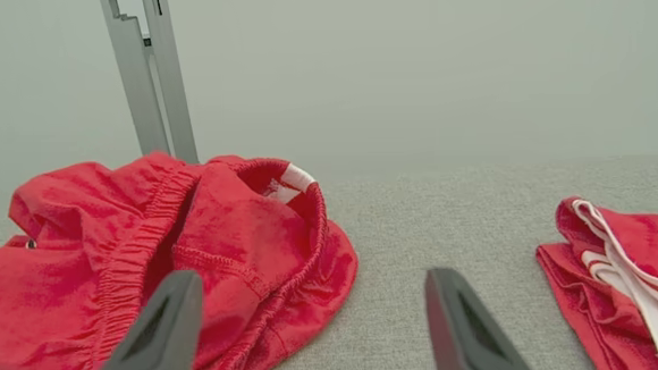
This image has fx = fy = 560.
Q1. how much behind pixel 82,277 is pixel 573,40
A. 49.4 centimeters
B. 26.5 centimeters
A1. A.

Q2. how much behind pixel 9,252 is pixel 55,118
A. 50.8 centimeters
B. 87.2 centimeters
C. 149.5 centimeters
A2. A.

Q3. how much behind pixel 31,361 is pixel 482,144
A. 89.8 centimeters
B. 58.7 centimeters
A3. B.

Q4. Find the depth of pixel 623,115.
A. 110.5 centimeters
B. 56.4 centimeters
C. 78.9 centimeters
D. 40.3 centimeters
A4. C.

